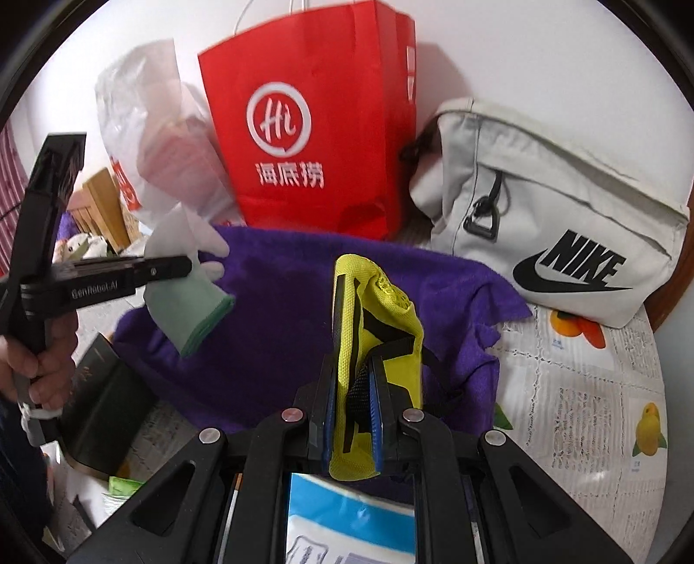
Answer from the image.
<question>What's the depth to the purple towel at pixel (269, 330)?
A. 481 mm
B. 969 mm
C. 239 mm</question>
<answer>C</answer>
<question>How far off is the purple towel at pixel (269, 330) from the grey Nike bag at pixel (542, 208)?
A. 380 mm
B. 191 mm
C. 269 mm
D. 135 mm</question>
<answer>C</answer>
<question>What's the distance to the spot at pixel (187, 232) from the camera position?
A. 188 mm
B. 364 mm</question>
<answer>A</answer>
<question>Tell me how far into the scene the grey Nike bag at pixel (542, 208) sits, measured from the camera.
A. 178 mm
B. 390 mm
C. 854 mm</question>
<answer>A</answer>
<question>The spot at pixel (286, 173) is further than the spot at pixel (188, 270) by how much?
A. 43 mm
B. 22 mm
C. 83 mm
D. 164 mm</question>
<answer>C</answer>
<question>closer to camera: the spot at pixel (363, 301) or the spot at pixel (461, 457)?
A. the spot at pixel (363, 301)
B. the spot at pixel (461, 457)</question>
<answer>B</answer>
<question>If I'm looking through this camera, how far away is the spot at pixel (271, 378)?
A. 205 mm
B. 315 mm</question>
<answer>A</answer>
